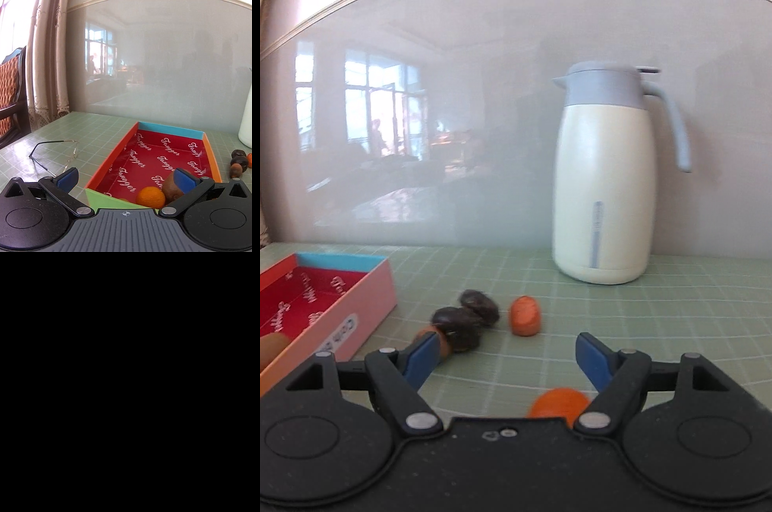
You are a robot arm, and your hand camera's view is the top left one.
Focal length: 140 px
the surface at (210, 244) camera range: 3.2 centimeters
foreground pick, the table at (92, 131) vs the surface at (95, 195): The surface at (95, 195)
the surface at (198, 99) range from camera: 46.8 centimeters
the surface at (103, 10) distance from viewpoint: 47.0 centimeters
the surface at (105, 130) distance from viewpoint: 43.1 centimeters
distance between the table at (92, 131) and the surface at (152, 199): 30.2 centimeters
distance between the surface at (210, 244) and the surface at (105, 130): 41.0 centimeters
